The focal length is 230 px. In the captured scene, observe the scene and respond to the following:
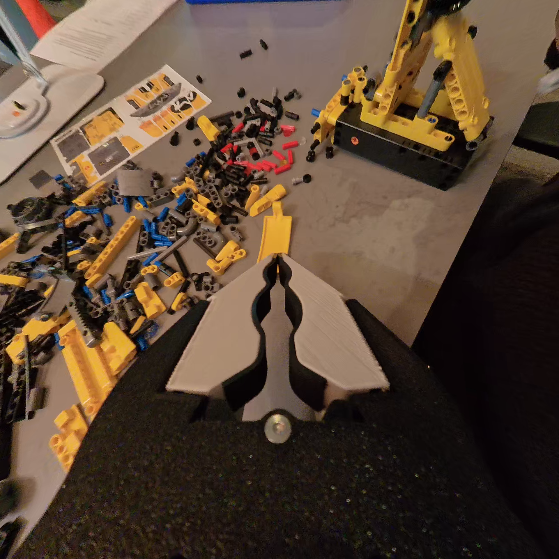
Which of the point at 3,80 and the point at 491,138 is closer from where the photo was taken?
the point at 491,138

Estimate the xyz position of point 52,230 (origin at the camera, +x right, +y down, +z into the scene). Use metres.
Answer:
(-0.242, -0.052, 0.250)

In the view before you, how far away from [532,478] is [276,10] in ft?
1.840

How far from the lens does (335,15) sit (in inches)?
12.03

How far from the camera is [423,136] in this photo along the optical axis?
0.174 meters

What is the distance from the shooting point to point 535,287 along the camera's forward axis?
0.552ft

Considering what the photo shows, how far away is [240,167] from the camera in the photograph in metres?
0.233

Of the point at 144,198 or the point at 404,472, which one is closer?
the point at 404,472

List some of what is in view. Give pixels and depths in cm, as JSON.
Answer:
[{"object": "sticker sheet", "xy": [127, 127], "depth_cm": 29.7}, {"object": "flat yellow panel", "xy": [277, 231], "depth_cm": 20.1}]

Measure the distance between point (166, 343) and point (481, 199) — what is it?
23.6cm

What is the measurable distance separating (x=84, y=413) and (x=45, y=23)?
3139 mm

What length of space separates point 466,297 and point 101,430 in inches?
9.49

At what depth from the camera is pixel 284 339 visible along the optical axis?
6.75 inches

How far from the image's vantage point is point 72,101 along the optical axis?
0.336m

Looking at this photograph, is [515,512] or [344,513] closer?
[344,513]

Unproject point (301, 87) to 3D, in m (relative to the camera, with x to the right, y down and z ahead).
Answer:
(0.025, -0.219, 0.267)

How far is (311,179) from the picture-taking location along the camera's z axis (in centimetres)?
21.8

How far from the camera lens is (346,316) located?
8.8 cm
